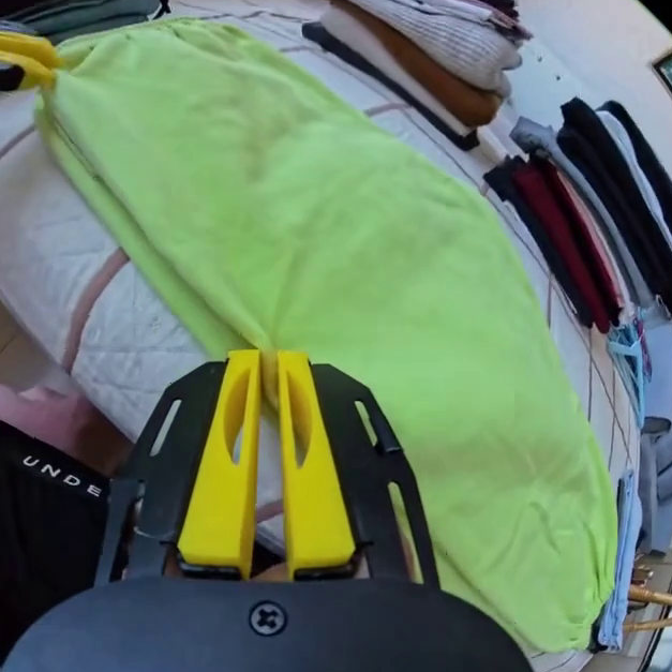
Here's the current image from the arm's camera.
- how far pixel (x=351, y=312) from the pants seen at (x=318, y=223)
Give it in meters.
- 0.073m
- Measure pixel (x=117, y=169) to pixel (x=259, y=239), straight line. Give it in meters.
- 0.119m
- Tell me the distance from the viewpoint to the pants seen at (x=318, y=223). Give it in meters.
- 0.225m
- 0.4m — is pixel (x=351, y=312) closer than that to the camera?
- yes
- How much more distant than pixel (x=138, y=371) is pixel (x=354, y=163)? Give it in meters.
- 0.095m
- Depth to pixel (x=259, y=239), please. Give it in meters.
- 0.203m
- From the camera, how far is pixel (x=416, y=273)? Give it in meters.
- 0.257m
